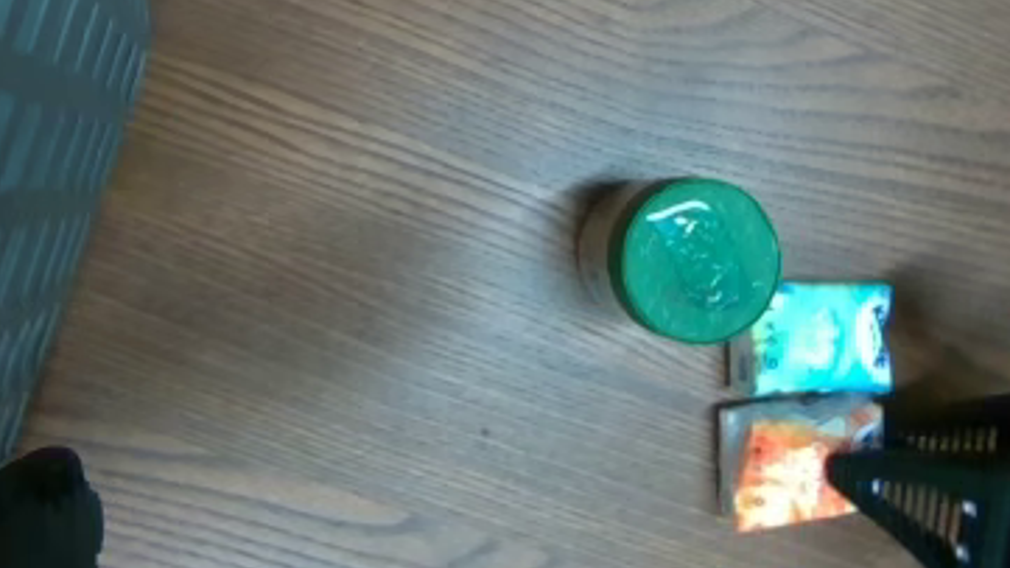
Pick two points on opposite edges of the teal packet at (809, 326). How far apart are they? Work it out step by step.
Real size ≈ 4.8 cm
Edges: (809, 284), (809, 390)
Apparent size = 390 − 284 = 106 px
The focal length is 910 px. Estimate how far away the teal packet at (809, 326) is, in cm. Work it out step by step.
Distance from the camera = focal length × real size / apparent size = 910 × 4.8 / 106 = 41.2 cm
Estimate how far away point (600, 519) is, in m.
0.43
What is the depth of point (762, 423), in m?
0.41
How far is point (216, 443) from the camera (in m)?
0.40
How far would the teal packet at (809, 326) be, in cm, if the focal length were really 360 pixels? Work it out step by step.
Distance from the camera = focal length × real size / apparent size = 360 × 4.8 / 106 = 16.3 cm
